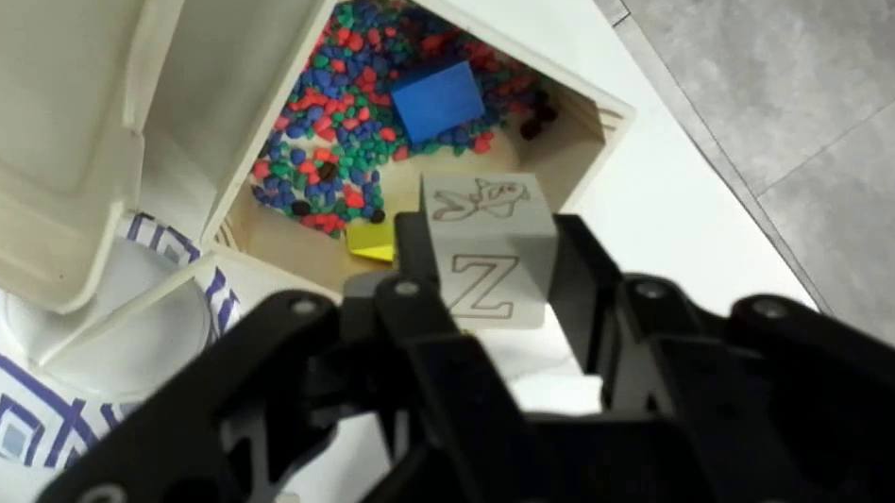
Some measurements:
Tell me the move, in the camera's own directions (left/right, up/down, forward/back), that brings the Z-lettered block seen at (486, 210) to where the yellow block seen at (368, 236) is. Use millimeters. Left 26 millimetres; down 18 millimetres; forward 170 millimetres.
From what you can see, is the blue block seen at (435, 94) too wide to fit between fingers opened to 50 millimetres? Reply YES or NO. NO.
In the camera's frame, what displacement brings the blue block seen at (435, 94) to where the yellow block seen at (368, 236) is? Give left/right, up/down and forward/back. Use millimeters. Left 29 millimetres; down 65 millimetres; forward 31 millimetres.
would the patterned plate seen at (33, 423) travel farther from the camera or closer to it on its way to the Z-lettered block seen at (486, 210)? Closer.
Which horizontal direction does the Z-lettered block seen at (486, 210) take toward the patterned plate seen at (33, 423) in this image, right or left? Left.
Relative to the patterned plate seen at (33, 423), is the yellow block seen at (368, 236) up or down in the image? Up.
